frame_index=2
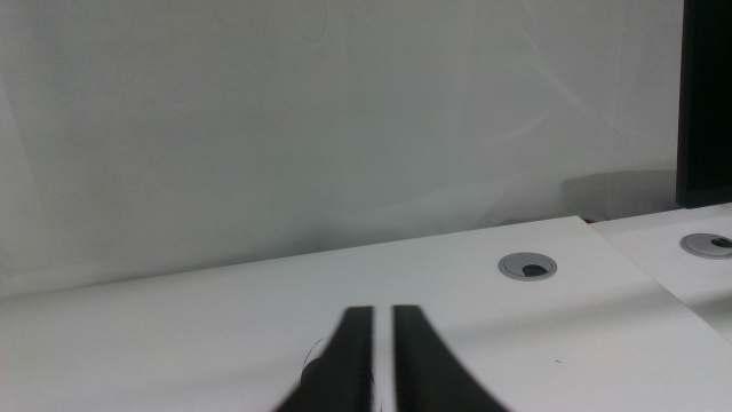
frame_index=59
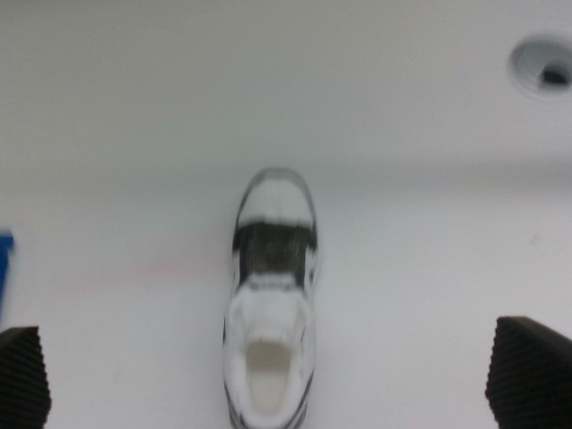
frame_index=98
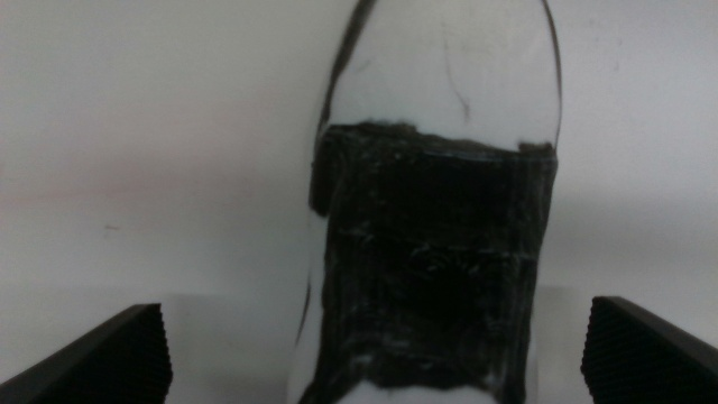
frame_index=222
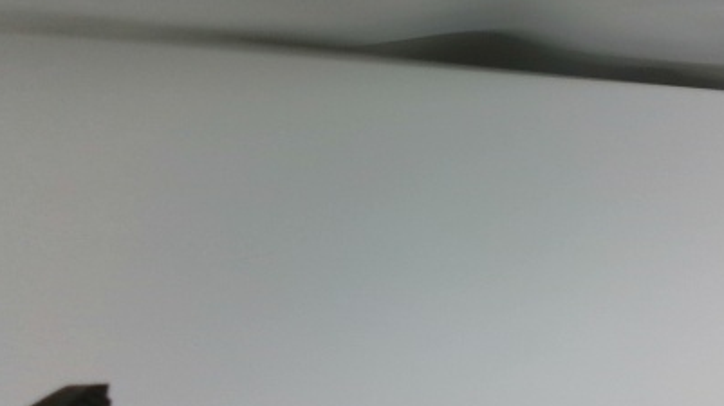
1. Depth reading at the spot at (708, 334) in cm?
Roughly 37.5 cm
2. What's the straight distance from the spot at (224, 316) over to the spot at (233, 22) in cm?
Roughly 14.9 cm
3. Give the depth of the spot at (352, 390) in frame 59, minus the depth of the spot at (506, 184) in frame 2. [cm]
-32.0 cm
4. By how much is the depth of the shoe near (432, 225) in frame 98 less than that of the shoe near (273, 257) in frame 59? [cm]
20.6 cm
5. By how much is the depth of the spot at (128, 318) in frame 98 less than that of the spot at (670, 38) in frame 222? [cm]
32.4 cm
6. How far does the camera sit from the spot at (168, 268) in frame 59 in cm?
Roughly 34.3 cm
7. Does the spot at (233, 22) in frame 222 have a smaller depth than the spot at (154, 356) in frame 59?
No
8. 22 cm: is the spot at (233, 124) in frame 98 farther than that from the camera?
No
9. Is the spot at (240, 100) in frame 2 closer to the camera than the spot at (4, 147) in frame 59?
No
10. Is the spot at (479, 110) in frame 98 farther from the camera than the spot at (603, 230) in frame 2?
No
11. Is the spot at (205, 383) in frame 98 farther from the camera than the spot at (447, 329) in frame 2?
No
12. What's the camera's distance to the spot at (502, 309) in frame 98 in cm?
Roughly 8.2 cm
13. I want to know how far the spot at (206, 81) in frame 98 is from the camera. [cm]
Roughly 13.1 cm
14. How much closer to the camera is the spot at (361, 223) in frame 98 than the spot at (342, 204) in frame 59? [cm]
27.9 cm
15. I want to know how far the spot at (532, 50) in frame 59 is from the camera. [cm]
Roughly 41.1 cm
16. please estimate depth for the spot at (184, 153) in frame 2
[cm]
Roughly 55.0 cm
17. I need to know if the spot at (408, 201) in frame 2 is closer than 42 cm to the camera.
No
